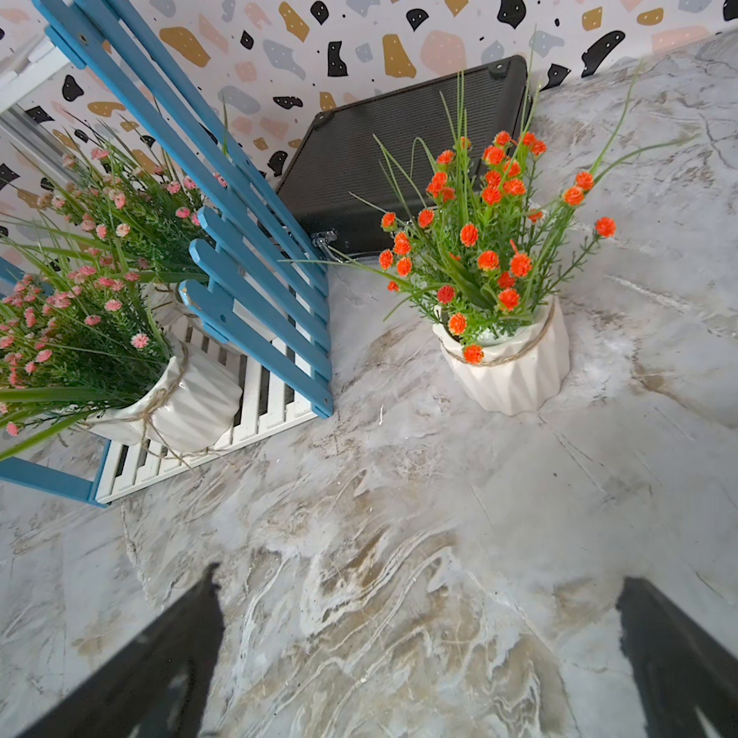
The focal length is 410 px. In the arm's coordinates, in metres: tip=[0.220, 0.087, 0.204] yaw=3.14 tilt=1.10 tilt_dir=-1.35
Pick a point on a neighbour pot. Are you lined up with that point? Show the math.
Neighbour pot: at (515, 380)
Spot straight below the gripper: (555, 641)
Offset right in the image: about 0.005 m, after correcting for the viewing angle (in raw pixels, the point is left of the landing spot)
Offset up in the image: about 0.138 m
Image right, in the arm's axes = (cos(yaw), sin(yaw)) = (cos(3.14), sin(3.14)) = (-1.000, 0.002)
Image up, in the arm's axes = (-sin(yaw), cos(yaw)) = (-0.002, -1.000)
Move = offset right * image right + offset up * image up = 0.005 * (-1.000, 0.002) + 0.138 * (-0.002, -1.000) = (-0.005, -0.138) m
Target = tip + move = (0.220, 0.087) + (-0.005, -0.138) = (0.215, -0.051) m
Length of the move = sqrt((-0.005)^2 + (-0.138)^2) = 0.138 m
Lined up (within 0.02 m)? 0.138 >= 0.02, so no
